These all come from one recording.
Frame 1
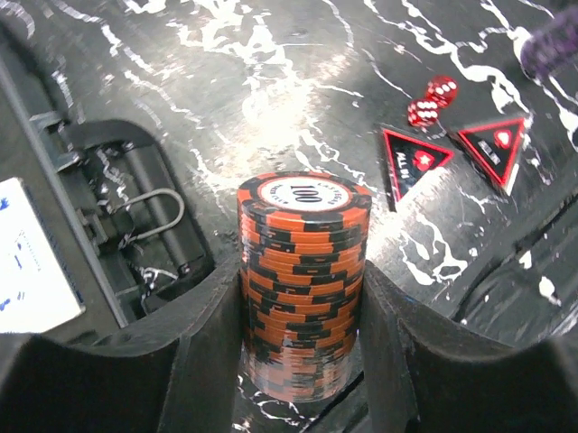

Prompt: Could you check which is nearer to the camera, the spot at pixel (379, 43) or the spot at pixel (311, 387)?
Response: the spot at pixel (311, 387)

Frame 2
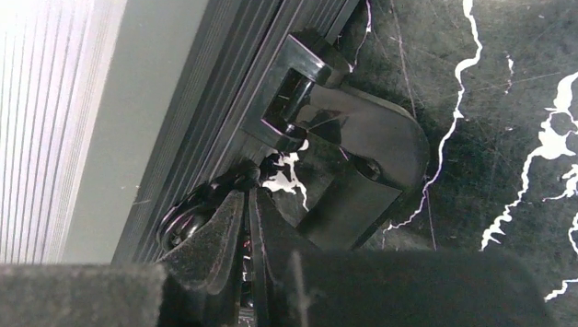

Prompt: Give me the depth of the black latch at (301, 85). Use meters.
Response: 0.121 metres

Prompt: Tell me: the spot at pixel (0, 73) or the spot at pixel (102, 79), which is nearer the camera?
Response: the spot at pixel (102, 79)

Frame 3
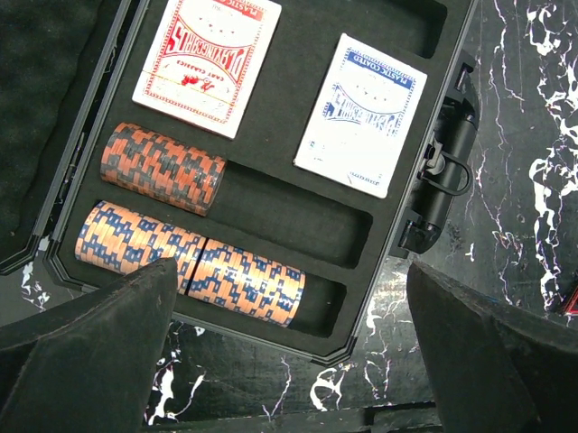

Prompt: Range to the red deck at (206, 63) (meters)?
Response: 0.242 metres

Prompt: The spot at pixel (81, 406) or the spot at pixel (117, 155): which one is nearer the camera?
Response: the spot at pixel (81, 406)

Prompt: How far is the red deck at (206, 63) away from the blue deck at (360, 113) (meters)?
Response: 0.103 metres

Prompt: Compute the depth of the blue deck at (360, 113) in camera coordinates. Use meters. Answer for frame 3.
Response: 0.256 metres

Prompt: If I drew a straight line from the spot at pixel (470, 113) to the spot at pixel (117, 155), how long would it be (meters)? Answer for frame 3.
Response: 0.259 metres

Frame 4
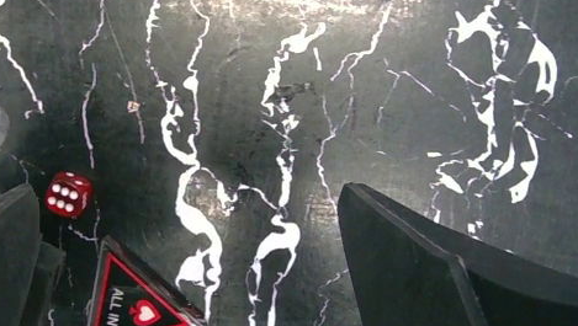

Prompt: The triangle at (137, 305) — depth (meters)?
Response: 0.274 metres

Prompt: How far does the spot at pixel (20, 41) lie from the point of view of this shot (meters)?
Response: 0.254 metres

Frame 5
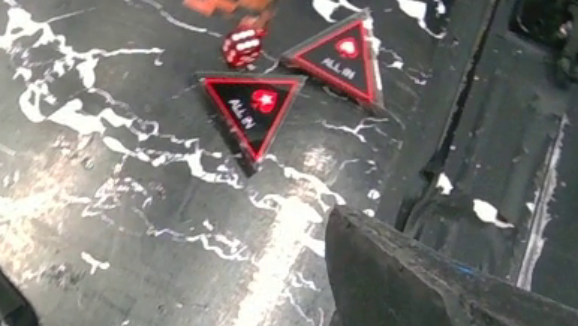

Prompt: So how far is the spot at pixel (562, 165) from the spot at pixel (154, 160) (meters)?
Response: 0.258 metres

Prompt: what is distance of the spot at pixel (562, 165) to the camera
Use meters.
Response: 0.450 metres

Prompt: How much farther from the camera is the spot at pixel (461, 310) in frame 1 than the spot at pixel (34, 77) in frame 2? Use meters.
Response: 0.211 metres

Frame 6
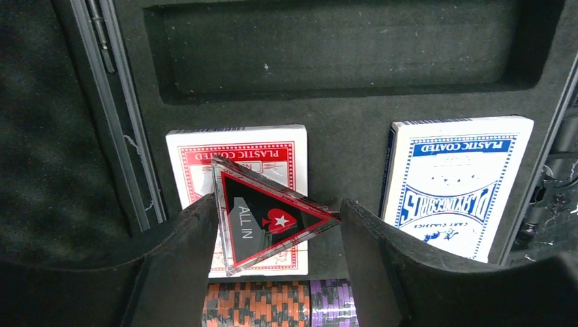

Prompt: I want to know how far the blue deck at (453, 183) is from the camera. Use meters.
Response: 0.148 metres

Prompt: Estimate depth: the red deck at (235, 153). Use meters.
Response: 0.138 metres

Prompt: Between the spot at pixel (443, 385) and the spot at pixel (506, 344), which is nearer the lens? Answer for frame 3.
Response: the spot at pixel (506, 344)

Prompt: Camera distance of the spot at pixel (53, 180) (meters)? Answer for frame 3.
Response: 0.233 metres

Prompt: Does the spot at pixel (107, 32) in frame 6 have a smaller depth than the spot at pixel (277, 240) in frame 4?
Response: yep

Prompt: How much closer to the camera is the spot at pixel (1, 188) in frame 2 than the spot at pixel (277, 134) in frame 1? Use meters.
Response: 0.164 metres

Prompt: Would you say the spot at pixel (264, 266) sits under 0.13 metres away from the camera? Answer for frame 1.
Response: yep

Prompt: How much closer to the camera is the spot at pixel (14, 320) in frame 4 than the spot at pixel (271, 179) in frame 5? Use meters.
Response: 0.267 metres

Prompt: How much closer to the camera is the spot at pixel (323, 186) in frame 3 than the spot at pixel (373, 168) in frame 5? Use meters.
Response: 0.151 metres

